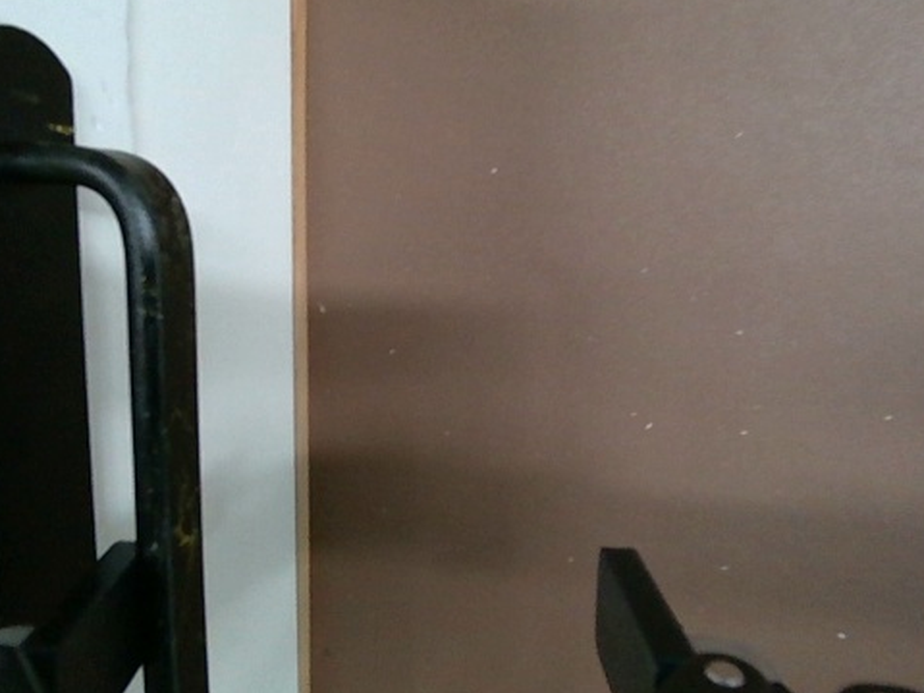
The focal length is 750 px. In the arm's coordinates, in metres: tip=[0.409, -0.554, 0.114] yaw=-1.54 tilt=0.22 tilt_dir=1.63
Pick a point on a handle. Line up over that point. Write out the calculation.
Handle: pixel (161, 454)
Spot straight below the gripper: (473, 437)
Offset right in the picture ≈ -0.030 m
Offset up in the picture ≈ 0.040 m (as if seen from straight overhead; perspective puts the point's pixel below the landing spot)
Picture right, in the arm's axes = (cos(yaw), sin(yaw)) = (cos(-1.54), sin(-1.54)) = (0.031, -1.000)
Picture up, in the arm's axes = (-sin(yaw), cos(yaw)) = (1.000, 0.031)
Move = offset right × picture right + offset up × picture up = -0.030 × (0.031, -1.000) + 0.040 × (1.000, 0.031) = (0.039, 0.031) m
New position = tip + move = (0.409, -0.554) + (0.039, 0.031) = (0.448, -0.523) m
Distance to move = √(0.039² + 0.031²) = 0.050 m
Lined up already (within 0.02 m)? 0.050 ≥ 0.02, so no
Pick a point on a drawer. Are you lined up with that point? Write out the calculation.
Drawer: pixel (218, 360)
Spot straight below the gripper: (473, 437)
Offset right in the picture ≈ -0.070 m
Offset up in the picture ≈ 0.040 m
Picture right, in the arm's axes = (cos(yaw), sin(yaw)) = (cos(-1.54), sin(-1.54)) = (0.031, -1.000)
Picture up, in the arm's axes = (-sin(yaw), cos(yaw)) = (1.000, 0.031)
Move = offset right × picture right + offset up × picture up = -0.070 × (0.031, -1.000) + 0.040 × (1.000, 0.031) = (0.038, 0.071) m
New position = tip + move = (0.409, -0.554) + (0.038, 0.071) = (0.447, -0.483) m
Distance to move = √(0.038² + 0.071²) = 0.081 m
Lined up (within 0.02 m)? 0.081 ≥ 0.02, so no
